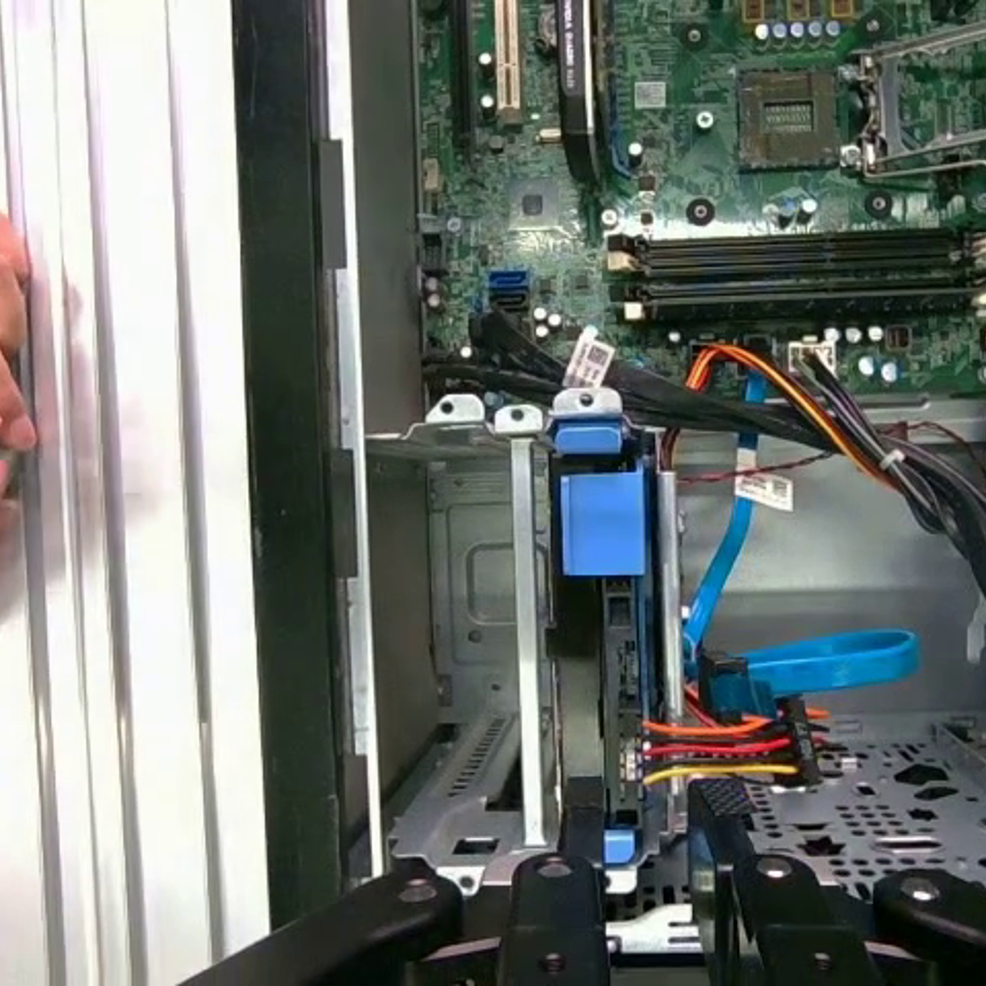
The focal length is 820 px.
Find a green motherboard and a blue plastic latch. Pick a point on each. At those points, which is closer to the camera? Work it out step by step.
Green motherboard: pixel (728, 107), depth ≈ 34.5 cm
Blue plastic latch: pixel (604, 504), depth ≈ 20.9 cm
Compare the depths: 20.9 < 34.5
Closer: blue plastic latch
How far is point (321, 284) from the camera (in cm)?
19.8
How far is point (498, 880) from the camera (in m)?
0.207
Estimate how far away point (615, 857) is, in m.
0.208
